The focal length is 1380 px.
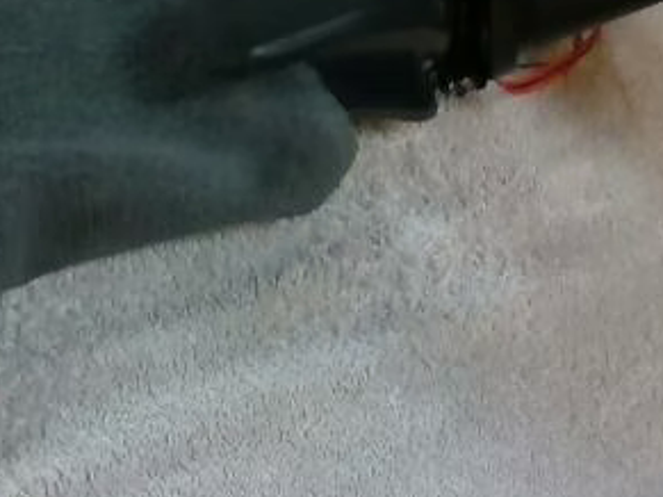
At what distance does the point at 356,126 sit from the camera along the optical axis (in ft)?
1.664

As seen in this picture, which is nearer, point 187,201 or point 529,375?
point 187,201

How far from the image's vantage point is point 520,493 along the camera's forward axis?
0.491 meters

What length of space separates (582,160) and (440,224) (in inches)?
3.39

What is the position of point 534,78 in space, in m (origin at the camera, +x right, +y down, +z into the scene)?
(0.081, -0.068, 0.571)

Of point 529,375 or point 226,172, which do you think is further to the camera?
point 529,375

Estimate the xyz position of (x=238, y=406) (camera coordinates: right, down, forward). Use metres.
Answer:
(-0.029, 0.050, 0.437)

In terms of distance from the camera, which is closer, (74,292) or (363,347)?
(74,292)

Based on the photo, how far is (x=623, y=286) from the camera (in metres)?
0.558

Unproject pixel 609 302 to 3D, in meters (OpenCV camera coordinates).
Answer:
(0.107, 0.021, 0.550)

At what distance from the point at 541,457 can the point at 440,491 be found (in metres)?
0.050

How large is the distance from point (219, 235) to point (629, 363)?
181 mm

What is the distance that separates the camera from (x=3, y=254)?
0.395 meters

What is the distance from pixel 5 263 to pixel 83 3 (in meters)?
0.095

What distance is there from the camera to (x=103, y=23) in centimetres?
44.4

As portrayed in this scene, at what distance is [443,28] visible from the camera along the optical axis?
1.330 feet

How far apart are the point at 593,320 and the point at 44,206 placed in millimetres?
234

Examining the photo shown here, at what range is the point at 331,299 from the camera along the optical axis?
0.473 m

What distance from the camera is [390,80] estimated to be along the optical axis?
454 mm

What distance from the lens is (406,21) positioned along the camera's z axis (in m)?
0.402

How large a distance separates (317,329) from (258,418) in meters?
0.042
